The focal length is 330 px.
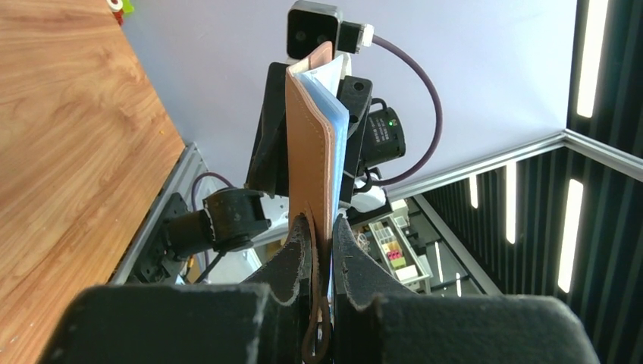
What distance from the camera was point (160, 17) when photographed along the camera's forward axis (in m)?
0.621

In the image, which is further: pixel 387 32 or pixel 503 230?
pixel 503 230

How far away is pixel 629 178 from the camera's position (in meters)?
2.169

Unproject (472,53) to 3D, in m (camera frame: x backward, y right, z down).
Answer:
(-0.739, 0.328, -0.300)

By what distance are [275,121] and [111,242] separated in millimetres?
289

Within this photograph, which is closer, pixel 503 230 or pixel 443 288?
pixel 503 230

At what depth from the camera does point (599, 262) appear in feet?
8.612

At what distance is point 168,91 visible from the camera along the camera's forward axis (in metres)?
0.682

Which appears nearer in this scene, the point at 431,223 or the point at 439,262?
the point at 439,262

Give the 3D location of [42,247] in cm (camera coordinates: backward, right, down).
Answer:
(-28.7, -25.3, 5.5)

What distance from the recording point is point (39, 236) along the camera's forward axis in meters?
0.288

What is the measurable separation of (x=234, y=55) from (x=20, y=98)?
16.48 inches

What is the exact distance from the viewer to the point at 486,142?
2.816 feet

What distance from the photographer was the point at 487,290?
167.71 inches

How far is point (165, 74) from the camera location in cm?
66.7

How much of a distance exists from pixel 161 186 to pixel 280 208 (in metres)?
0.213

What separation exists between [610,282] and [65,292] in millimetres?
3419
